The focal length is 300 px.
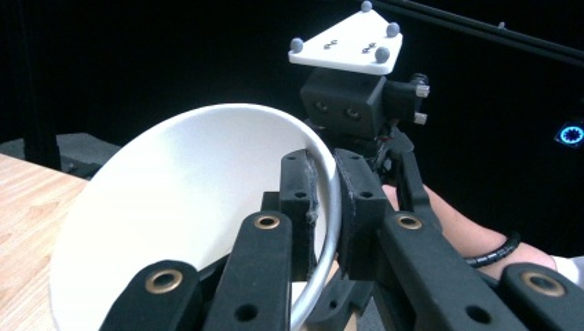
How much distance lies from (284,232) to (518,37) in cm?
114.4

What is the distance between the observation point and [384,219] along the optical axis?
2.71 inches

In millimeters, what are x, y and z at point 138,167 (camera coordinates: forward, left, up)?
(133, 69, -1)

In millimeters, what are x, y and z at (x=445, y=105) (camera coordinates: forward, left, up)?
(1027, -529, 208)

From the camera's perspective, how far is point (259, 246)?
61mm

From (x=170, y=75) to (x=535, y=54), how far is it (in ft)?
4.134

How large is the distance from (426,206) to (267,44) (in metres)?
1.015

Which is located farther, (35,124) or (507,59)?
(35,124)

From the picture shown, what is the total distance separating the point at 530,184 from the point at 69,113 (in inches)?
75.49

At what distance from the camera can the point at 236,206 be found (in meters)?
0.146

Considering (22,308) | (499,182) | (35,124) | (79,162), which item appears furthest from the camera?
(79,162)

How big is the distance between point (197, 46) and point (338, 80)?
1106mm

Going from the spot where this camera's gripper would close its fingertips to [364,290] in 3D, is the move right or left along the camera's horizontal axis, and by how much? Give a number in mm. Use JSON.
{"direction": "right", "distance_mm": 21}

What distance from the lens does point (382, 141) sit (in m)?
0.168

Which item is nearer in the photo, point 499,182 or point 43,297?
point 43,297

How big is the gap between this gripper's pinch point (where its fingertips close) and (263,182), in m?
0.037

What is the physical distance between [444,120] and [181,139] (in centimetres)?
108.9

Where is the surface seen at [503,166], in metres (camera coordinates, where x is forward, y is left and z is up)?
(1.050, -0.747, -0.001)

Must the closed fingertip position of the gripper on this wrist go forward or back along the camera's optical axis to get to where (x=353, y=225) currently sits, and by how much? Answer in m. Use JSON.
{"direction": "back", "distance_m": 0.041}

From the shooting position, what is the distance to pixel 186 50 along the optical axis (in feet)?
3.718

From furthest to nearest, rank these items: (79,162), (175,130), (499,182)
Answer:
1. (79,162)
2. (499,182)
3. (175,130)

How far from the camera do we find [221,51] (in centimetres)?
109.7

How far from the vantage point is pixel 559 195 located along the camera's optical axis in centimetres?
103.2

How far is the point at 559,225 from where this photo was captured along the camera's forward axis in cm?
107.3

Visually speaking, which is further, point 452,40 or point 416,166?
point 452,40

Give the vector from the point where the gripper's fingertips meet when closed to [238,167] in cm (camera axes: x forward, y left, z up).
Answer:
(3.5, 3.6, 0.7)

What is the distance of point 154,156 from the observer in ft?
0.455
